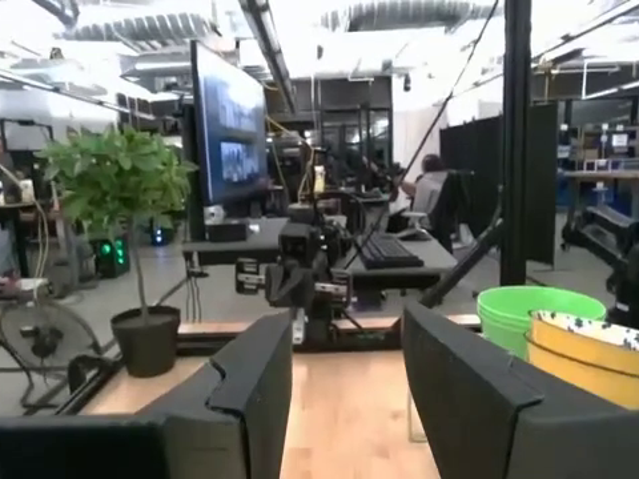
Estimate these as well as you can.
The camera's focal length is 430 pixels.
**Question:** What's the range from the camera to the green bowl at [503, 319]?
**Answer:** Maybe 0.43 metres.

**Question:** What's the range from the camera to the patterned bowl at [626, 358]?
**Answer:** Maybe 0.26 metres.

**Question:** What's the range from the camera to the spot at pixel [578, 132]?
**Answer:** Maybe 5.32 metres.

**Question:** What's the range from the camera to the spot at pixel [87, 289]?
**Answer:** Maybe 4.51 metres.

